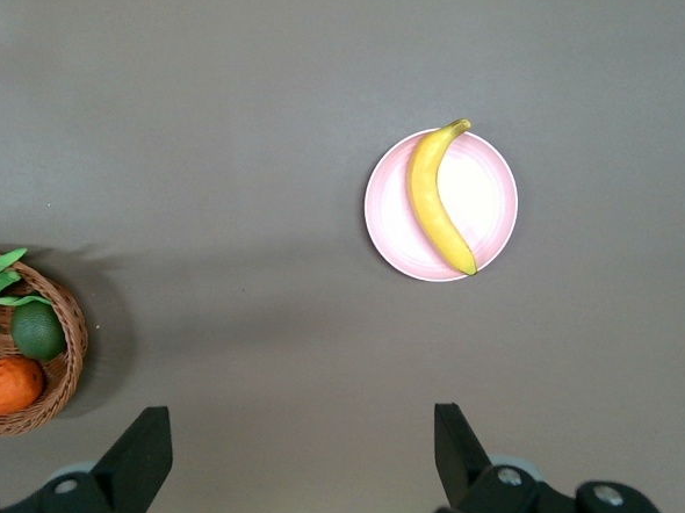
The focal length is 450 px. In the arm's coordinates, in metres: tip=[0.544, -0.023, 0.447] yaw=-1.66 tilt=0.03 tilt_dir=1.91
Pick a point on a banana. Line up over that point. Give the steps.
Banana: pixel (437, 224)
Spot straight below the gripper: (331, 250)
Offset right in the image ≈ 0.132 m
Offset up in the image ≈ 0.036 m
Image right, in the arm's axes = (cos(yaw), sin(yaw)) = (cos(-1.66), sin(-1.66)) = (-0.089, -0.996)
Image up, in the arm's axes = (-sin(yaw), cos(yaw)) = (0.996, -0.089)
Move = offset right × image right + offset up × image up = 0.132 × (-0.089, -0.996) + 0.036 × (0.996, -0.089) = (0.024, -0.135) m
Target = tip + move = (0.544, -0.023) + (0.024, -0.135) = (0.568, -0.158) m
Distance to move = √(0.024² + (-0.135)²) = 0.137 m
Already lined up (within 0.02 m)? 0.137 ≥ 0.02, so no
